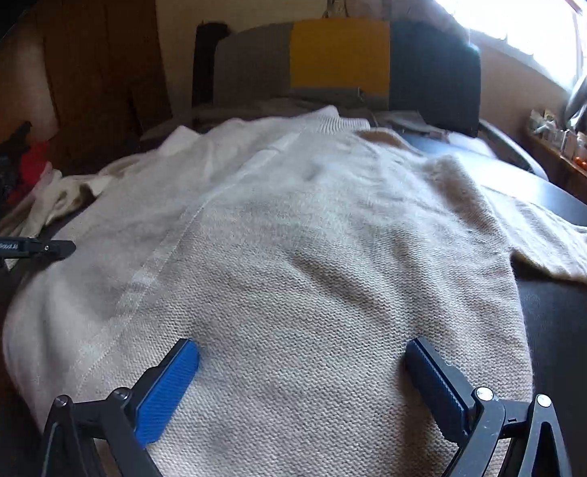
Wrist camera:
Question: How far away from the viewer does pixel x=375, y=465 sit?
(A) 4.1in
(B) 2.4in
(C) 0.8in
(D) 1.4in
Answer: (B) 2.4in

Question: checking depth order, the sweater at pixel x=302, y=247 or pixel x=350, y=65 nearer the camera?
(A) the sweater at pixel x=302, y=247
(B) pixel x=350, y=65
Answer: (A) the sweater at pixel x=302, y=247

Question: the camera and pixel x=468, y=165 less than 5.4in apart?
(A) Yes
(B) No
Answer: (B) No

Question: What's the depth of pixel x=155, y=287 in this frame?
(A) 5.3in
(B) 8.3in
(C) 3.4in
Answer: (A) 5.3in

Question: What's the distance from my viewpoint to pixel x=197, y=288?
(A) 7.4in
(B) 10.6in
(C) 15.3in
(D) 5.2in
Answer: (D) 5.2in

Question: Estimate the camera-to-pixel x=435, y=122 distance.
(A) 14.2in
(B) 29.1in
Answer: (B) 29.1in

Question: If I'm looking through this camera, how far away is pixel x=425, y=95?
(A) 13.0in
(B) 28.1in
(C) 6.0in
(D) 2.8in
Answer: (B) 28.1in

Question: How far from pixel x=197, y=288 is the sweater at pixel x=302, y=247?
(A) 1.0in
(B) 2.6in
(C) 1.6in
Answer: (B) 2.6in

